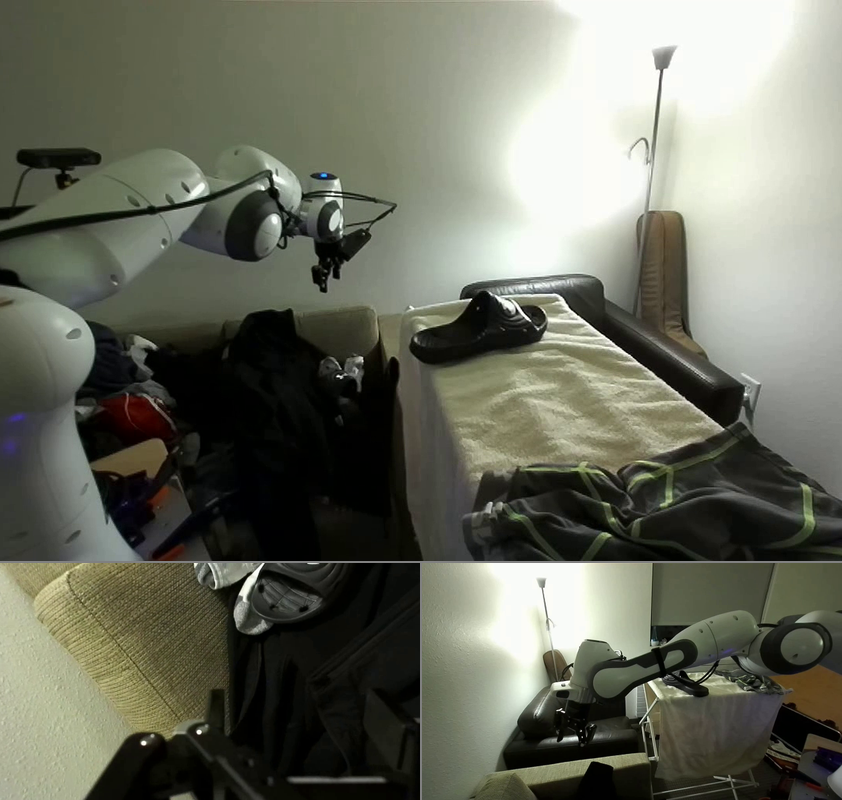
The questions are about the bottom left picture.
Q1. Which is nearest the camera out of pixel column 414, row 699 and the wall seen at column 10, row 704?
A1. Pixel column 414, row 699

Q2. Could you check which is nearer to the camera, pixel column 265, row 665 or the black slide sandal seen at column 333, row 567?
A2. The black slide sandal seen at column 333, row 567

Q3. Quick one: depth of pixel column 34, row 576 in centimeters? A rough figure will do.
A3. Roughly 55 centimetres

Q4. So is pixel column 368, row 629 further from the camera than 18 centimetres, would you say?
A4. Yes

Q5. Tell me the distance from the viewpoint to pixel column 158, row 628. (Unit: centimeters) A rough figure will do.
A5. Roughly 47 centimetres

